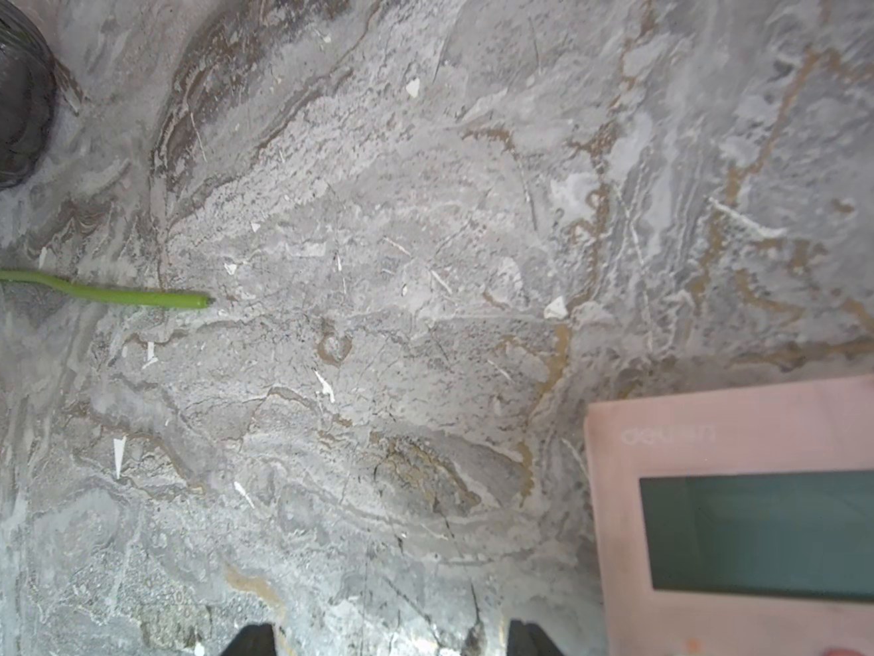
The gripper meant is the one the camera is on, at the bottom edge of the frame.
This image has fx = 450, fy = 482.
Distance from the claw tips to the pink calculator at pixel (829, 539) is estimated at 8.8 cm.
